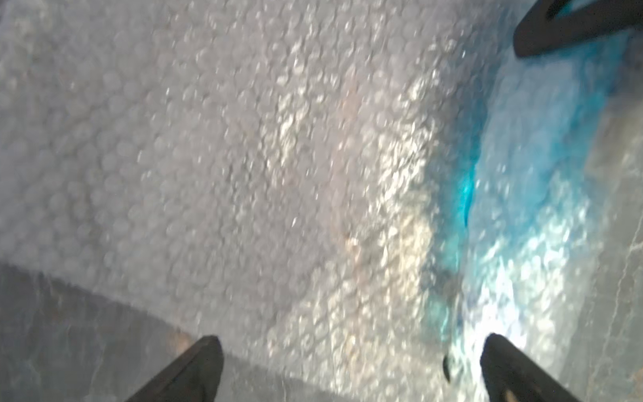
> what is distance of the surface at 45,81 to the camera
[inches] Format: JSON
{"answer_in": 6.1}
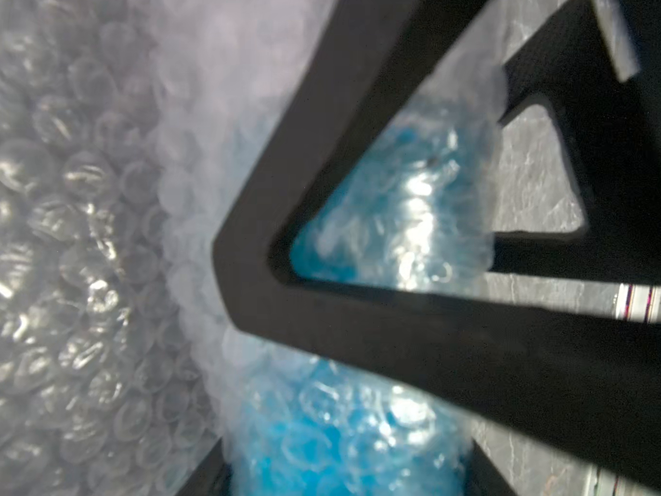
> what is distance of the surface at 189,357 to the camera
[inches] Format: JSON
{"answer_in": 3.8}
